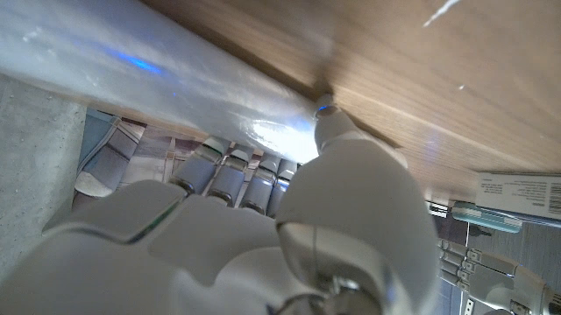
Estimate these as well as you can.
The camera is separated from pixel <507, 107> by 0.08 metres.
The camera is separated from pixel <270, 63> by 0.10 metres.
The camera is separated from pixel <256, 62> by 0.10 metres.
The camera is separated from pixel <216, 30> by 0.08 metres.
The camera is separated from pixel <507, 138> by 0.11 metres.
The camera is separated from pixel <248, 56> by 0.09 metres.
